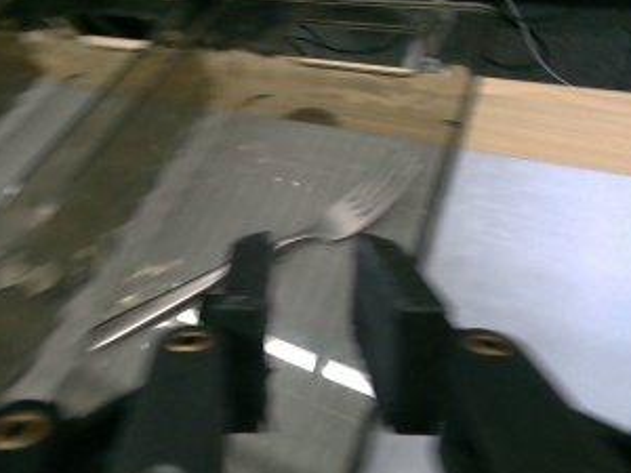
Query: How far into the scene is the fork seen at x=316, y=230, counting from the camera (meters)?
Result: Roughly 0.255 meters from the viewpoint.
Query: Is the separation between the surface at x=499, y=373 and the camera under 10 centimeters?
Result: yep
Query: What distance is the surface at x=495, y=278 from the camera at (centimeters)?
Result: Its depth is about 23.0 centimeters.
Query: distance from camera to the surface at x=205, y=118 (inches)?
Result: Looks like 11.6 inches.
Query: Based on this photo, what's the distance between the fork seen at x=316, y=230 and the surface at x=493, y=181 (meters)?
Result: I'd say 0.101 meters.
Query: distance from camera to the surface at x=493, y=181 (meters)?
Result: The depth is 0.264 meters.
